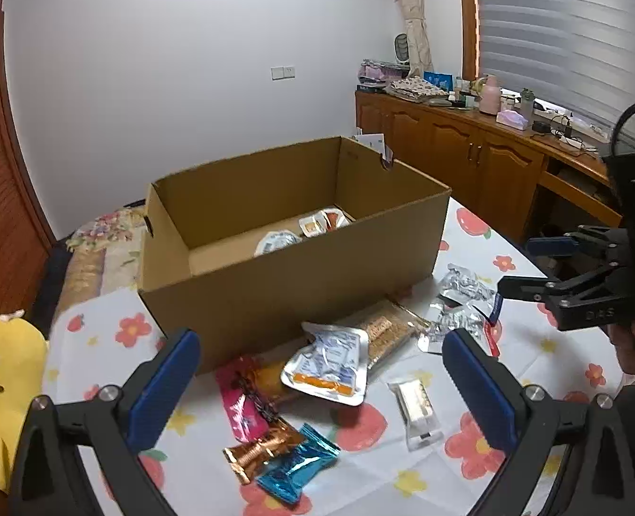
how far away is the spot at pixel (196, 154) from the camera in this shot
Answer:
1812 millimeters, roughly.
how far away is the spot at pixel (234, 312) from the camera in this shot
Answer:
230 millimeters, roughly.
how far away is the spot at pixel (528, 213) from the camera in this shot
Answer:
1121 millimeters, roughly.
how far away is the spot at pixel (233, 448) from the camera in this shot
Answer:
200 millimeters, roughly.
